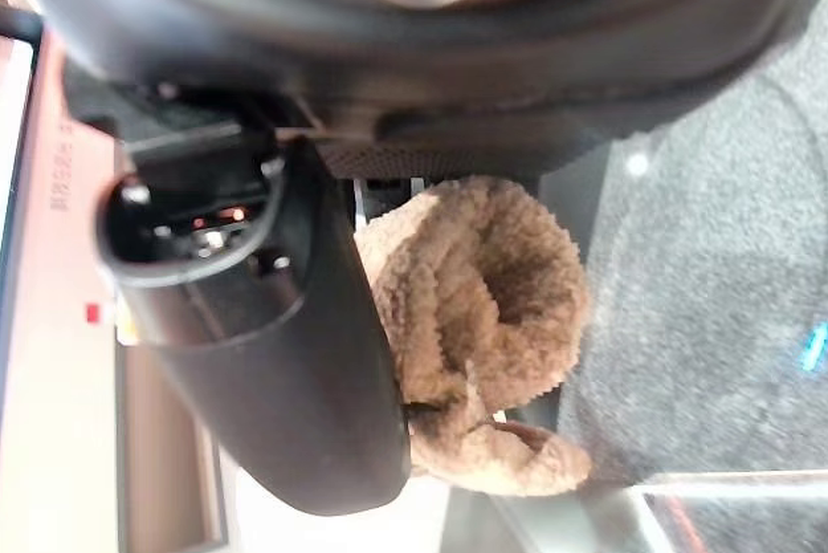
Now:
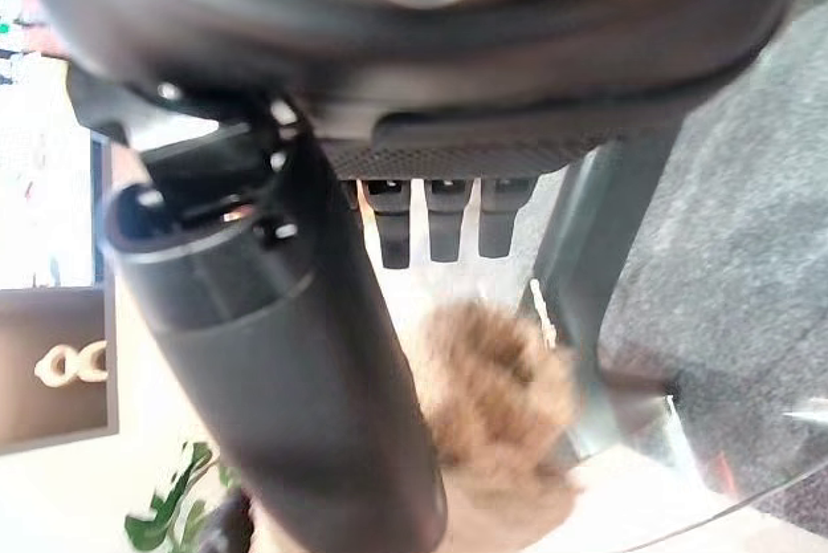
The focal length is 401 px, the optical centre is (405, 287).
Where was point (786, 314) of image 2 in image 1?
[738, 395]
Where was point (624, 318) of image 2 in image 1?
[578, 413]
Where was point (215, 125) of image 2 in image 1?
moved
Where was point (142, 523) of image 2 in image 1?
out of view
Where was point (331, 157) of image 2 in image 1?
on the gripper
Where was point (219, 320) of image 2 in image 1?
on the gripper
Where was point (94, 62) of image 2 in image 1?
on the gripper
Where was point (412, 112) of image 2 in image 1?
on the gripper
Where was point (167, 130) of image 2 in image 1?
moved
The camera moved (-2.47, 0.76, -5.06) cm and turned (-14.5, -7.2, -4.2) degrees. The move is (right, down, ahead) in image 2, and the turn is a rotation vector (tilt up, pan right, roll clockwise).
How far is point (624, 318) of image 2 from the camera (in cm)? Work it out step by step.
In image 1: (578, 413)
Lens distortion: small
Corrected for the turn = (578, 413) rotated by (14.5, 7.2, 4.2) degrees = (624, 326)
Parallax in y = 326 − 318 = 8 px, too small to triangulate
Depth ≈ 67.2 cm
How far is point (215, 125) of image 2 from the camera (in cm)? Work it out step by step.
In image 1: it moved, so can't triangulate
Depth ≈ 5.4 cm
